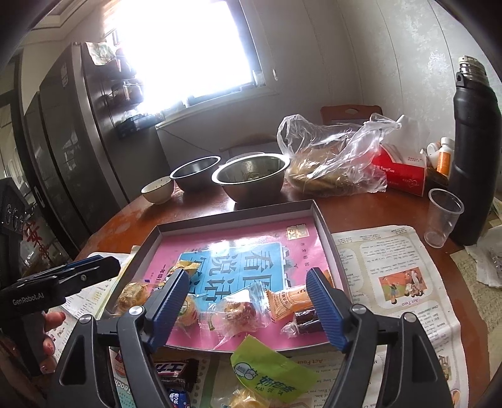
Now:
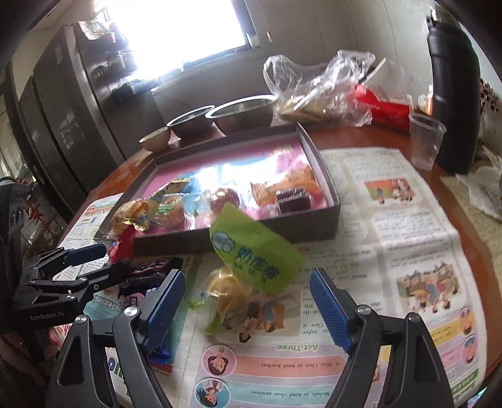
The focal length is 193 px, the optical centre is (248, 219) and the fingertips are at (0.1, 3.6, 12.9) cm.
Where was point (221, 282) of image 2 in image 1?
[245, 404]
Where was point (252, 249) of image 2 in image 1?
[273, 377]
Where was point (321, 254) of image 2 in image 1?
[333, 367]
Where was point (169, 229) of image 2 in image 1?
[182, 333]
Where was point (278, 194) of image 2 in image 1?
[297, 315]
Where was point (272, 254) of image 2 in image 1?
[290, 379]
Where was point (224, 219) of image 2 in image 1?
[246, 351]
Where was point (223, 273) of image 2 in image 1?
[246, 396]
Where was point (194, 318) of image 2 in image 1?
out of view
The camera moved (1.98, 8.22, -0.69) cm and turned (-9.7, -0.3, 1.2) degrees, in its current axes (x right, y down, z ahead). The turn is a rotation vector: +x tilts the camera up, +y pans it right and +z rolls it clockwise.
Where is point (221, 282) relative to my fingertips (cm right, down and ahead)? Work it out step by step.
In image 1: (245, 404)
Lens distortion: too large to triangulate
Depth by eye: about 12.8 cm
Right of the camera: about -1.9 cm
Down from the camera: about 4.4 cm
From the fingertips = (right, down, depth) - fingertips = (-1.9, 4.4, 12.8) - (0.1, 3.6, 12.9) = (-2.0, 0.8, -0.1) cm
Between the fingers? maybe
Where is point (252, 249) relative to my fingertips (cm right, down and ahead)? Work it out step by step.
In image 1: (273, 377)
Lens distortion: too large to triangulate
Depth by eye: about 14.1 cm
Right of the camera = (x - centre x) * depth / focal length = (252 - 248) * 14.1 / 193 = 0.3 cm
Down from the camera = (y - centre y) * depth / focal length = (249 - 219) * 14.1 / 193 = 2.2 cm
From the fingertips = (right, down, depth) - fingertips = (0.3, 2.2, 14.1) - (0.1, 3.6, 12.9) = (0.2, -1.4, 1.2) cm
Between the fingers? no
